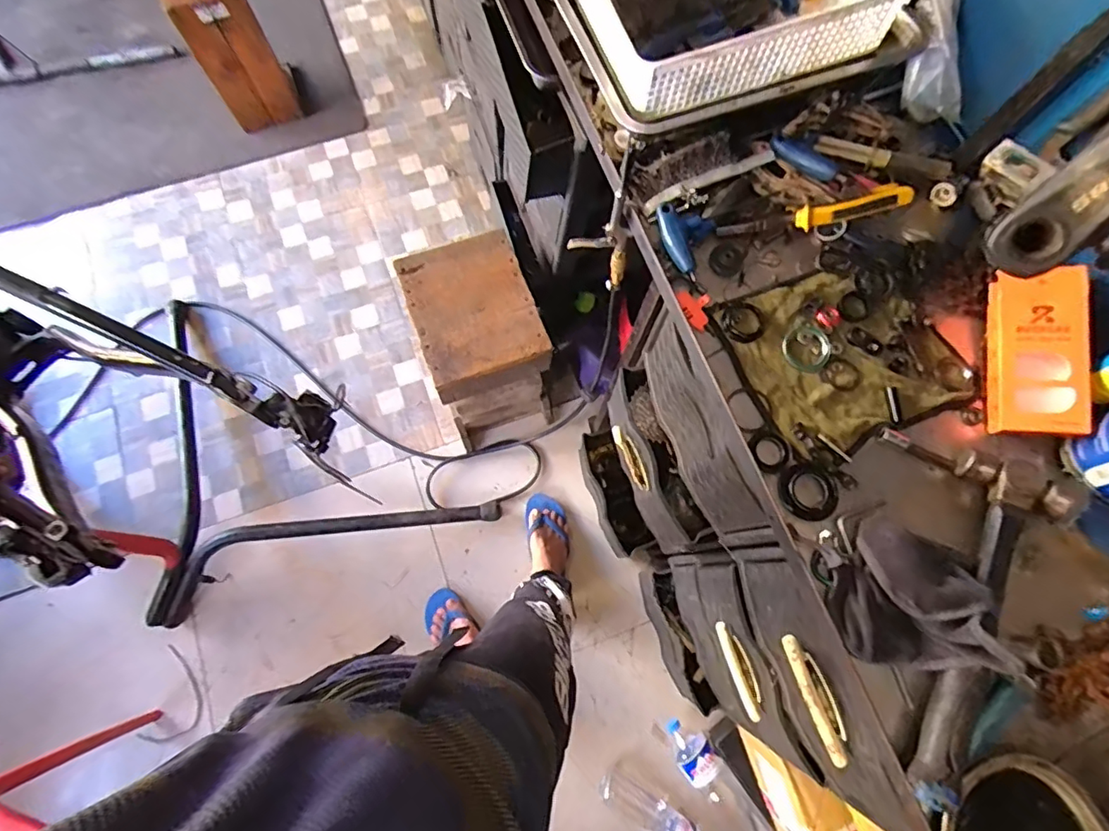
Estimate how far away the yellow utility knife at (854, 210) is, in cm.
61.4
